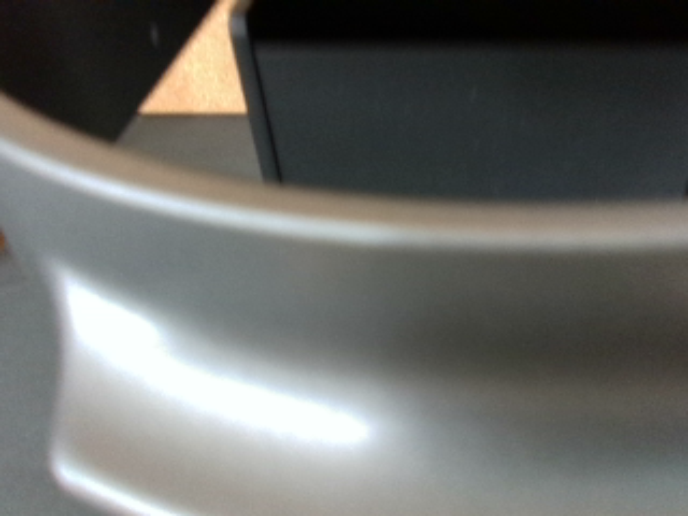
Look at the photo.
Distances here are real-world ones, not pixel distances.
distance from pixel (183, 91) to pixel (525, 72) is roughly 444 mm
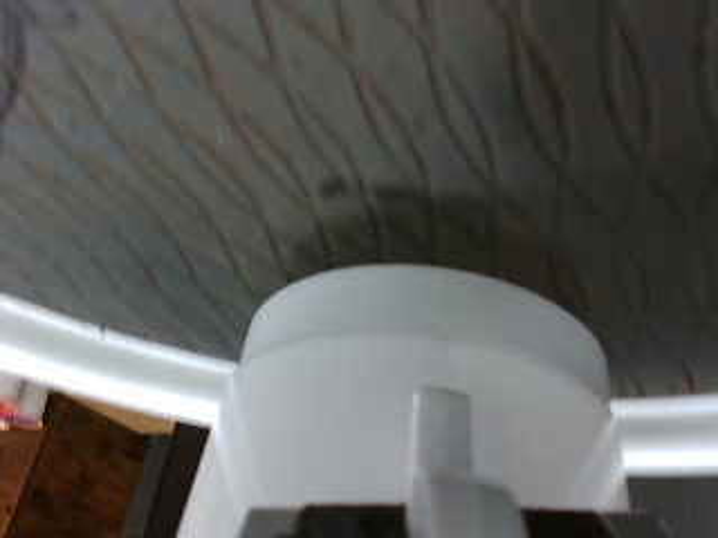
distance from pixel (274, 263) to pixel (357, 158) is roughly 36 mm
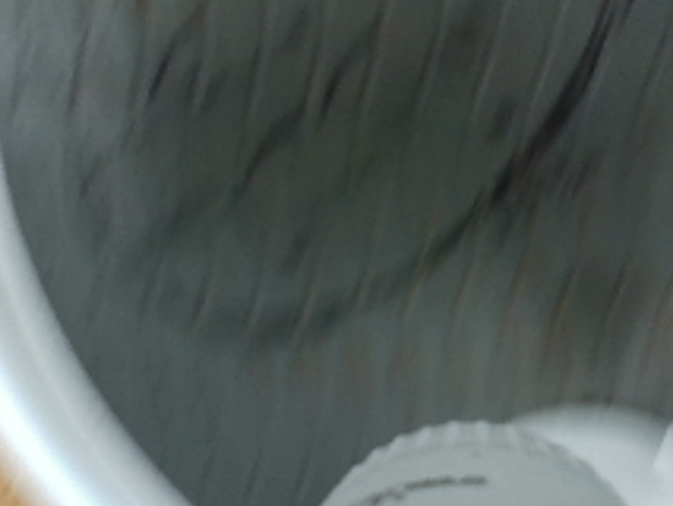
distance from pixel (320, 501) to pixel (570, 400) is roughly 56 mm
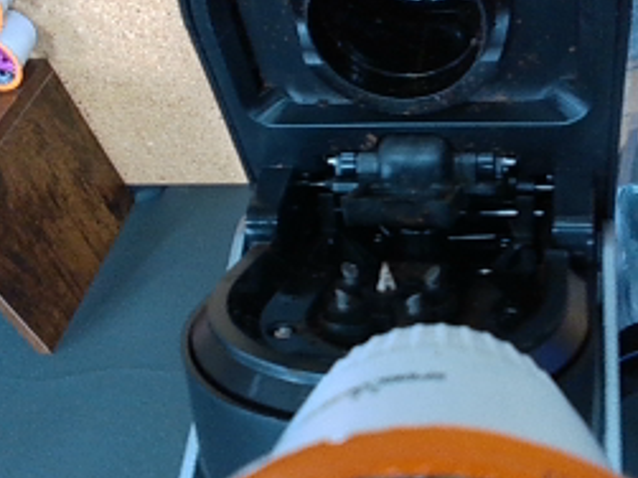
distance from pixel (603, 278) to pixel (191, 115) is roughly 472 mm
